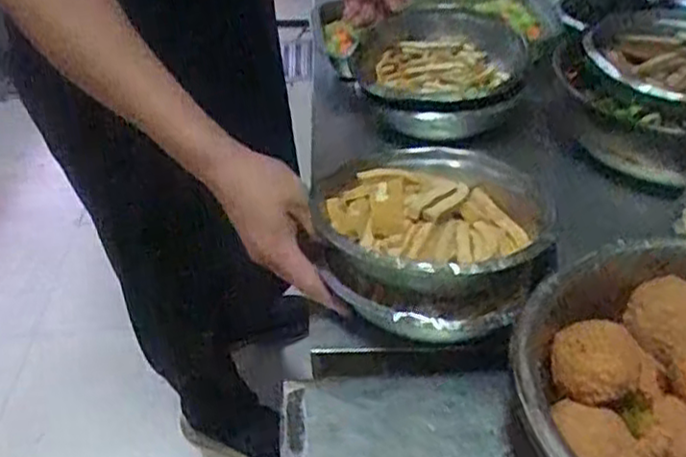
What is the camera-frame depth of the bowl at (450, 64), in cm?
90.8
